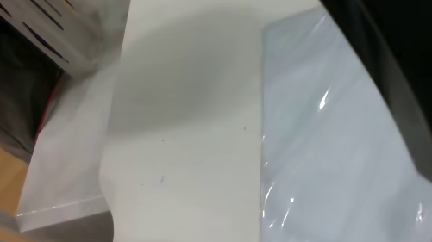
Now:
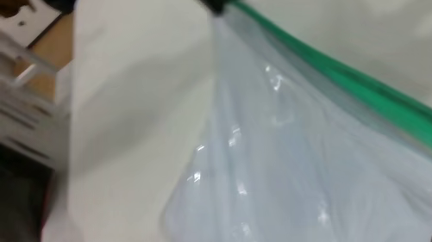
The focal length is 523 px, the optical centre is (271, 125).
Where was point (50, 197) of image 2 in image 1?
[55, 99]
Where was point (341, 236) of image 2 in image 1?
out of view
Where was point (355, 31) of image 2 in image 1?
out of view
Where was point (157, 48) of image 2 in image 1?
[259, 0]
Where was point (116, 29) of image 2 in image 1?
out of view
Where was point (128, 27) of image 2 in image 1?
out of view
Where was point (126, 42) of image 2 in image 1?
out of view
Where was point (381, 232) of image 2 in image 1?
out of view
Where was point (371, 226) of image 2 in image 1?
out of view
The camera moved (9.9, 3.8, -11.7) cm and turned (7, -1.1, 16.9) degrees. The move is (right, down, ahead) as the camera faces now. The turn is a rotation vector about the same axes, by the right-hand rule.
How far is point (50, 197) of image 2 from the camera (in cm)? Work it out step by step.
Match in image 1: (55, 99)
Lens distortion: small
Without the rotation = (55, 99) rotated by (-7, 1.1, -16.9) degrees = (76, 225)
Shift in y = 225 - 197 = 28 px
Pixels from centre = 225 - 125 = 100 px
Depth = (focal length × move down - pixels from centre × move ahead) / shift = (523 × 3.8 - 100 × (-11.7)) / 28 = (1987.4 - (-1170)) / 28 = 3157.4 / 28 = 112.8 cm
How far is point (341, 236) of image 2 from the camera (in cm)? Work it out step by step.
Match in image 1: out of view, so can't triangulate
Depth by eye ≈ 28.1 cm
